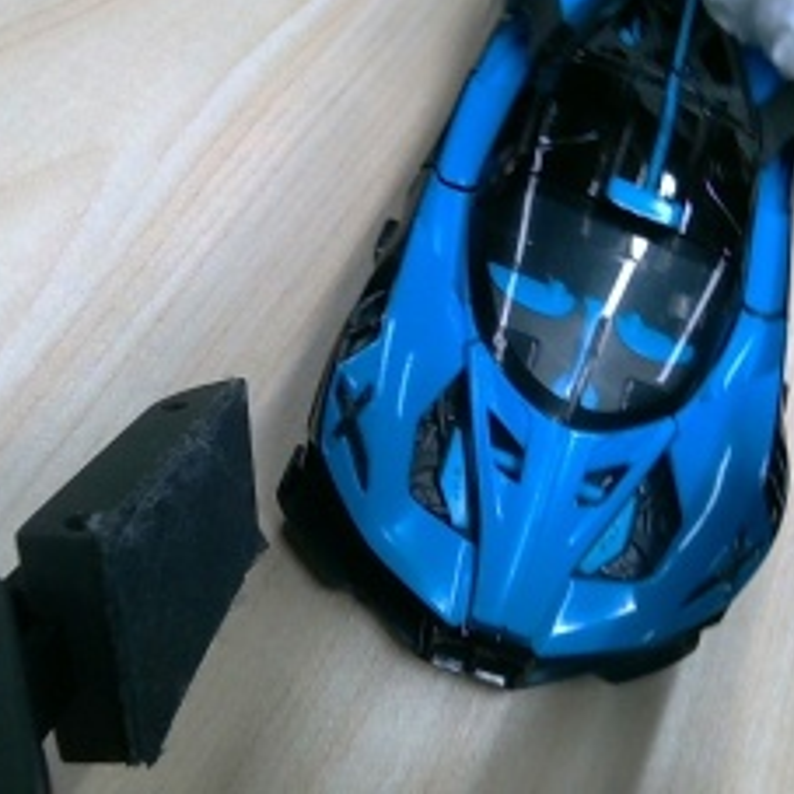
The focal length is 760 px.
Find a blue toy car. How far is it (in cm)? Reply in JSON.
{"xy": [533, 484], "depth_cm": 10.0}
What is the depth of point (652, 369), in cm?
9.7
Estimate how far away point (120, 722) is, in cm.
6.4
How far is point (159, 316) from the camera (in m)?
0.12
